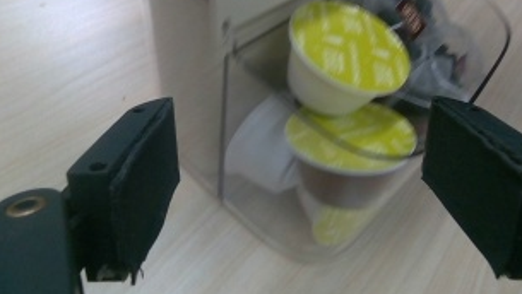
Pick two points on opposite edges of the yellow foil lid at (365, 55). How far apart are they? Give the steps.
True size ≈ 5.4 cm
Opposite edges: (296, 12), (405, 80)
Size in the image = √((405 - 296)² + (80 - 12)²) = 128 px
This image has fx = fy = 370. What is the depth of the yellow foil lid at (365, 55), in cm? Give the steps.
Depth = focal length · true size / size in the image = 370 · 5.4 / 128 = 15.6 cm
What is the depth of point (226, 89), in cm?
16.5
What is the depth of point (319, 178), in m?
0.158
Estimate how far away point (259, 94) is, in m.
0.159
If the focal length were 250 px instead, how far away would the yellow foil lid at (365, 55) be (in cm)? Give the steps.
Depth = focal length · true size / size in the image = 250 · 5.4 / 128 = 10.5 cm
